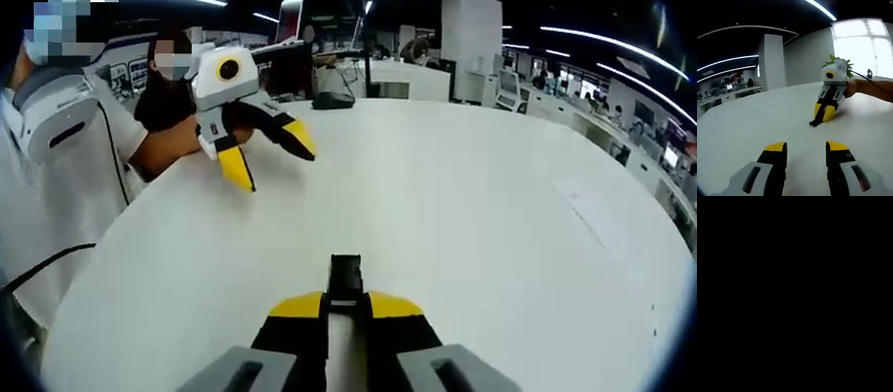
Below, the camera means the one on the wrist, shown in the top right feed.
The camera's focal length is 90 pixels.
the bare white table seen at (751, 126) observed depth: 233 mm.
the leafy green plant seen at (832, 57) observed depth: 867 mm.
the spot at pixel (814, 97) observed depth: 476 mm.
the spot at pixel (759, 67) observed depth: 2357 mm.
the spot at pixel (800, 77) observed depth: 3146 mm.
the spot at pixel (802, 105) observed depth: 369 mm.
